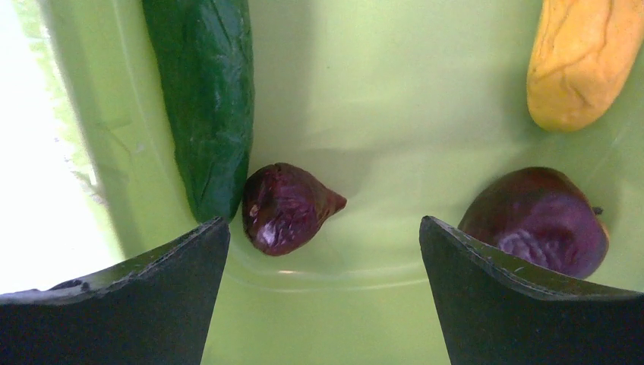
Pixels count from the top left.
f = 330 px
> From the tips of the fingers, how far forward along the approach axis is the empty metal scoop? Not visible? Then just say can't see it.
can't see it
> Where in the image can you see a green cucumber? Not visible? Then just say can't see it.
x=209, y=91
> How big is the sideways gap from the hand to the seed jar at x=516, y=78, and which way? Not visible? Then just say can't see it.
can't see it
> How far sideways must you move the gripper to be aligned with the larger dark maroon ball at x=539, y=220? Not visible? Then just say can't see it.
118 mm right.
